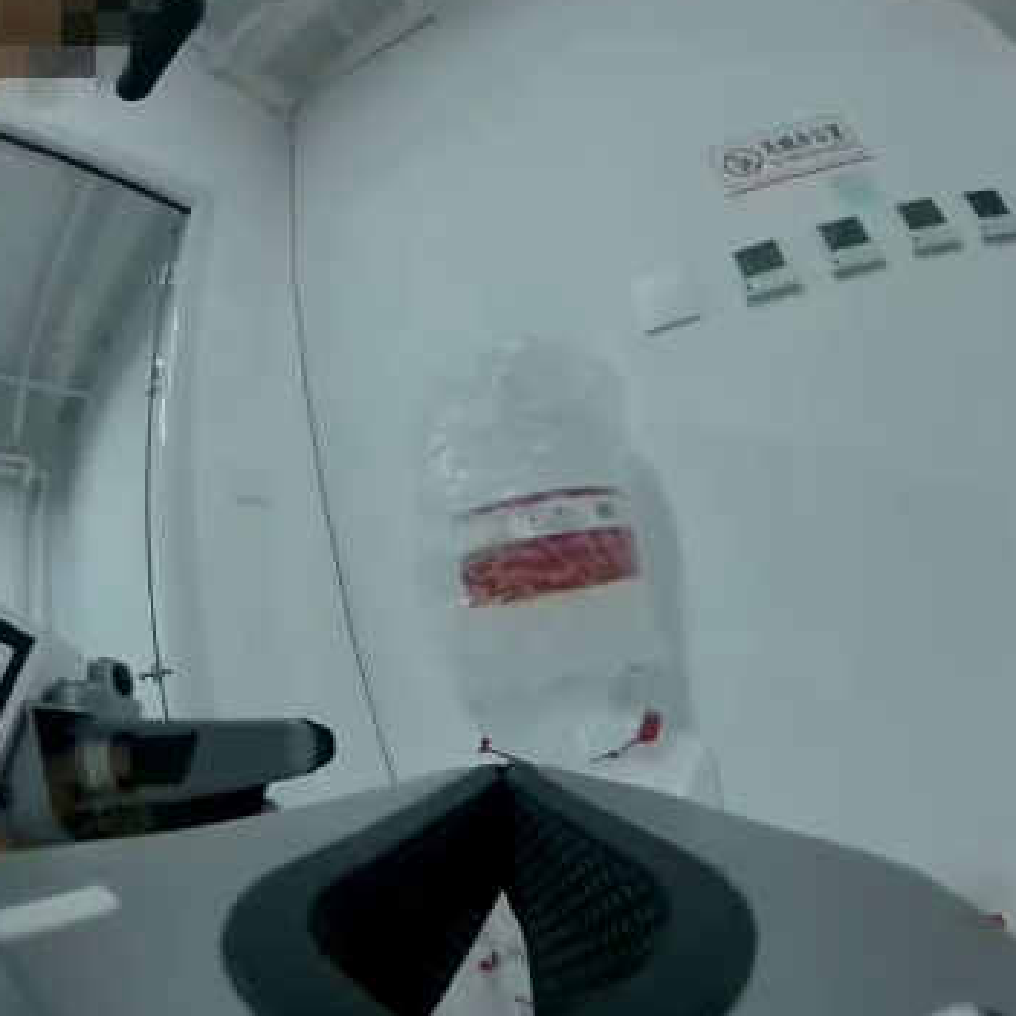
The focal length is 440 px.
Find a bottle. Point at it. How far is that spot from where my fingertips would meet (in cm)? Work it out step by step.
Where the fingertips would meet: at (490, 758), depth ≈ 10.7 cm
Bottle: at (536, 594), depth ≈ 42.5 cm
Forward = object depth - fingertip depth = 42.5 - 10.7 = 31.8 cm
Right of the fingertips ≈ 2.6 cm
Down from the fingertips ≈ -1.1 cm
Distance = √(forward² + right² + down²) = √(31.8² + 2.6² + (-1.1)²) = 31.9 cm
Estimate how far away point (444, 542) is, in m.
0.491
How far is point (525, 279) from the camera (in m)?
0.760
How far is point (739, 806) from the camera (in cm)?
54.5
